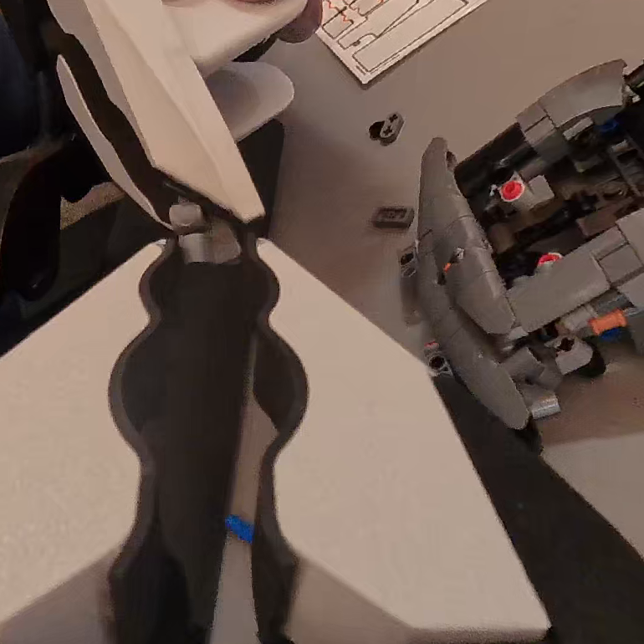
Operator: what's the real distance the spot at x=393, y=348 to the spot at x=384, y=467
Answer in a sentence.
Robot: distance from the spot at x=393, y=348 to the spot at x=384, y=467 is roughly 1 in
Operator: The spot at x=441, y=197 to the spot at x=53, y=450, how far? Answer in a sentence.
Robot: The actual distance between the spot at x=441, y=197 and the spot at x=53, y=450 is close to 7 in.
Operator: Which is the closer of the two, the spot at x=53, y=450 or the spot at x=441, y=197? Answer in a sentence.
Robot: Of the spot at x=53, y=450 and the spot at x=441, y=197, the one in front from the camera's view is the spot at x=53, y=450.
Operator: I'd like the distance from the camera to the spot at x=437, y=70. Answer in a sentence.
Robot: Seen from the camera, the spot at x=437, y=70 lies at a depth of 13 in.
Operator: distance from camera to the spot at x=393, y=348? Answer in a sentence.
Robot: In camera coordinates, the spot at x=393, y=348 has a depth of 4 in.
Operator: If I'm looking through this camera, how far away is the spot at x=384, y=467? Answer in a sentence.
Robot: The photo places the spot at x=384, y=467 at a depth of 3 in.
